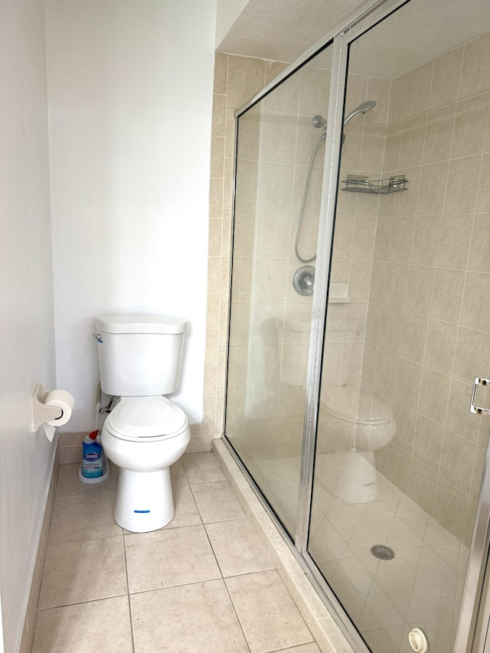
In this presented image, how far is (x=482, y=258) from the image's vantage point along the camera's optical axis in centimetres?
126

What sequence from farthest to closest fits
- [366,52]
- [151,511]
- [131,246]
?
[131,246], [151,511], [366,52]

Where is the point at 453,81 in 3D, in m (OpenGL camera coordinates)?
(0.54, 0.63, -1.28)

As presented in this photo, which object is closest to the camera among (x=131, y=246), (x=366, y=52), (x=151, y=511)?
(x=366, y=52)

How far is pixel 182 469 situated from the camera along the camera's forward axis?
8.57ft

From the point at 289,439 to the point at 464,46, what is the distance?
1.43 meters

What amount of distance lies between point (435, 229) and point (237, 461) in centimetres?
165

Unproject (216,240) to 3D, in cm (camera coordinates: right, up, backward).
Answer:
(-15, 45, -264)

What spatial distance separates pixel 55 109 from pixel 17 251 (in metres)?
1.18

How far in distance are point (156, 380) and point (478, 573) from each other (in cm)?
170

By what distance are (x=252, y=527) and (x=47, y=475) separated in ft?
2.94

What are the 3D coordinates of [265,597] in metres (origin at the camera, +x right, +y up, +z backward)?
(0.07, -0.95, -1.74)

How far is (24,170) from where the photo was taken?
159cm

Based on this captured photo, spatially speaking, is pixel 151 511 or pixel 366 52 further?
pixel 151 511

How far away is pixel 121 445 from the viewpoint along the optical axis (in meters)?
1.99

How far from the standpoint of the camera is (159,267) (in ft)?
8.51

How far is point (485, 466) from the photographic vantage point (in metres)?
1.05

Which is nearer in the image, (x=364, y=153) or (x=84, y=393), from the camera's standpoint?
(x=364, y=153)

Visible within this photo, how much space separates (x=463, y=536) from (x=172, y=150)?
211cm

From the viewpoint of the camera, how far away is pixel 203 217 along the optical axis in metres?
2.61

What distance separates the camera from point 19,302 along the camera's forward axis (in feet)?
4.76

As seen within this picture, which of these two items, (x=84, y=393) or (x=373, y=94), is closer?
(x=373, y=94)

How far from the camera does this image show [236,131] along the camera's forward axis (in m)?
2.56
